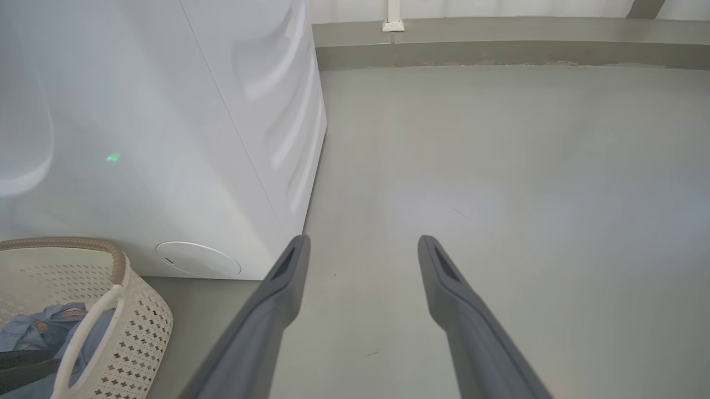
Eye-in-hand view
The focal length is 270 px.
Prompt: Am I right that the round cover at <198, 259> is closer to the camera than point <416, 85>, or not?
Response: Yes.

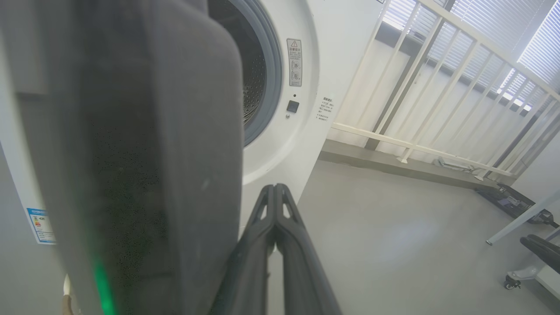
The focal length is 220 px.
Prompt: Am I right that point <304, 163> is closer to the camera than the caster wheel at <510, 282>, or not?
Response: Yes.

